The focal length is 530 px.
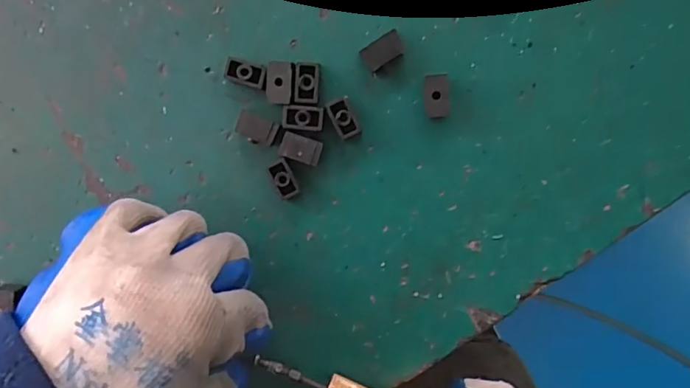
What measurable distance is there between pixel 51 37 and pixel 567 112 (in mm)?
243

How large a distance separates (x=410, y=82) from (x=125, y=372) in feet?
0.553

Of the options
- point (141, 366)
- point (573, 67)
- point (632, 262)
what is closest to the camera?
point (141, 366)

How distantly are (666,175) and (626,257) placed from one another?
1695 mm

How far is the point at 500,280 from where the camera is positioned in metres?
0.262

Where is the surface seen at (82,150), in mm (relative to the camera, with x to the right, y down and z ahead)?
(-126, -21, 253)

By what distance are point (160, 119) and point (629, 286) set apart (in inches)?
73.04

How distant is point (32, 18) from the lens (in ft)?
0.800

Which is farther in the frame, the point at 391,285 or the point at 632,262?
the point at 632,262

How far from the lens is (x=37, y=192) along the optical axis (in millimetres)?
256

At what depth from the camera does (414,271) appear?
10.33 inches

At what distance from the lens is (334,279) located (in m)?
0.263

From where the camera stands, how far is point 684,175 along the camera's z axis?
0.832 feet

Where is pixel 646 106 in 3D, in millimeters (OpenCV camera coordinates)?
(141, -41, 248)

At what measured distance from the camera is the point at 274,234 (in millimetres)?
260

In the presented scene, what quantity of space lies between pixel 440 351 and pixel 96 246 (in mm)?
170

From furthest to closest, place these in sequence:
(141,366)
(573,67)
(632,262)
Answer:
(632,262) → (573,67) → (141,366)

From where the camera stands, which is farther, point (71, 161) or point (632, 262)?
point (632, 262)

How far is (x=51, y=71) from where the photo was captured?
0.814ft

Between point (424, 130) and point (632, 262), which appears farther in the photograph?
point (632, 262)

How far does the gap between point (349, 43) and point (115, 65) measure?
110mm

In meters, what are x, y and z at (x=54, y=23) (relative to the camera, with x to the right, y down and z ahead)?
(-0.134, -0.079, 0.244)

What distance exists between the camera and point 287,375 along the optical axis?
0.857ft
